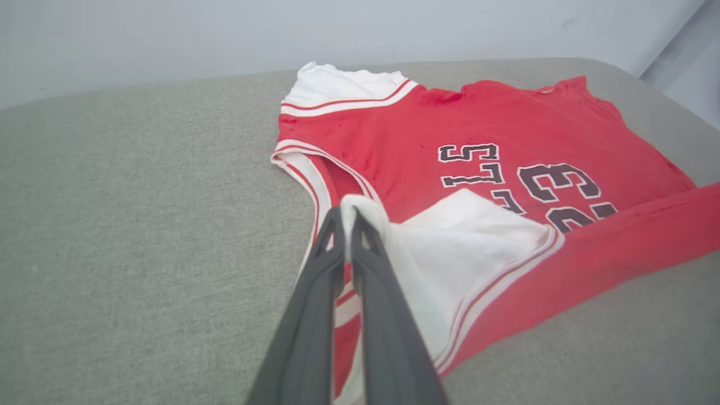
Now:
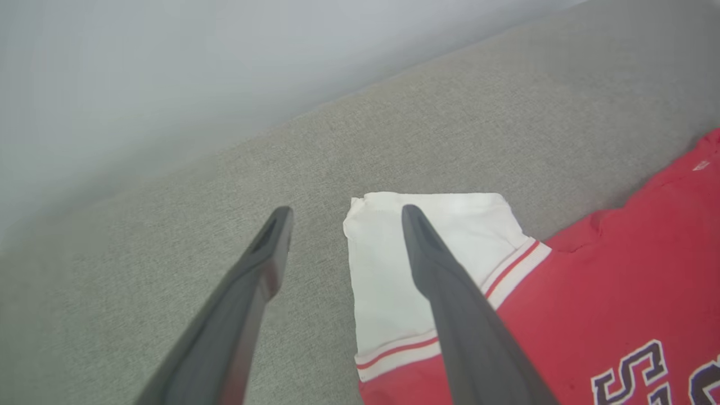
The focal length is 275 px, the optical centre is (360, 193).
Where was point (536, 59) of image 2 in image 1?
[484, 61]
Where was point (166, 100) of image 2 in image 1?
[217, 41]
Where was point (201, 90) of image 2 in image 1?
[244, 43]
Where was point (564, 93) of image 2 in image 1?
[499, 76]
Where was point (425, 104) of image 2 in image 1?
[398, 65]
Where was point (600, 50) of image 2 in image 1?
[533, 65]
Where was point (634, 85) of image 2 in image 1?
[554, 82]
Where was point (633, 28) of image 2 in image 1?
[563, 62]
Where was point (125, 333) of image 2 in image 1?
[135, 123]
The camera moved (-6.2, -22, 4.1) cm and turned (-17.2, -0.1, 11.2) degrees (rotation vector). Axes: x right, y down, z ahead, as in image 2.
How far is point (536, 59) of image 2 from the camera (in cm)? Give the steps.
Match in image 1: (484, 61)
Lens distortion: small
Without the rotation = (484, 61) rotated by (17.2, 0.1, -11.2) degrees = (471, -92)
Parallax in y = -92 - 59 = -151 px
Pixels from centre = -92 - 193 = -285 px
Depth = (focal length · move down - pixels from centre · move ahead) / parallax = (275 · (-22) - (-285) · 4.1) / (-151) = (-6050 - (-1168.5)) / (-151) = -4881.5 / (-151) = 32.3 cm
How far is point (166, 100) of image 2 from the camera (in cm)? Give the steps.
Match in image 1: (217, 41)
Lens distortion: small
Without the rotation = (217, 41) rotated by (17.2, 0.1, -11.2) degrees = (141, -49)
Parallax in y = -49 - 100 = -149 px
Pixels from centre = -49 - 193 = -242 px
Depth = (focal length · move down - pixels from centre · move ahead) / parallax = (275 · (-22) - (-242) · 4.1) / (-149) = (-6050 - (-992.2)) / (-149) = -5057.8 / (-149) = 33.9 cm
